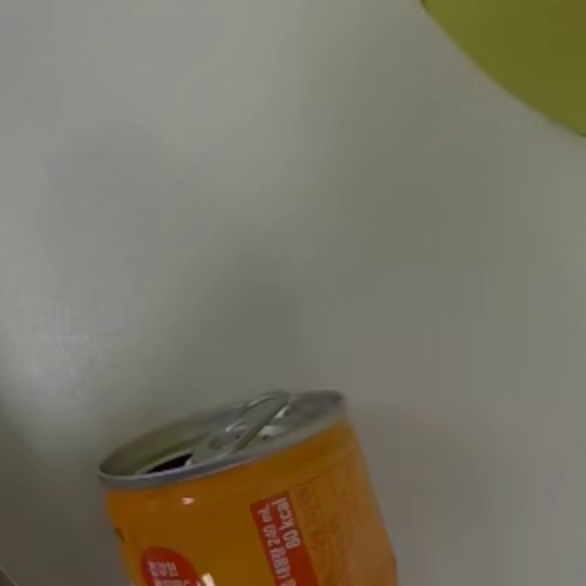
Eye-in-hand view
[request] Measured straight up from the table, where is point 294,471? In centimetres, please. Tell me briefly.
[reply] It's 5.0 cm up.
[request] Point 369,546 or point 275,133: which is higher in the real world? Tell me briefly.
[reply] It's point 369,546.
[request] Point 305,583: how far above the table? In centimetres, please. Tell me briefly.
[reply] It's 5.3 cm up.
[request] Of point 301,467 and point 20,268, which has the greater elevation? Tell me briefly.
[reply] Point 301,467 is higher.
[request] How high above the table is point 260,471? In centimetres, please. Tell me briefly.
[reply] It's 5.1 cm up.
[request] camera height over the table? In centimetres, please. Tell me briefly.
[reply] It's 18.9 cm up.
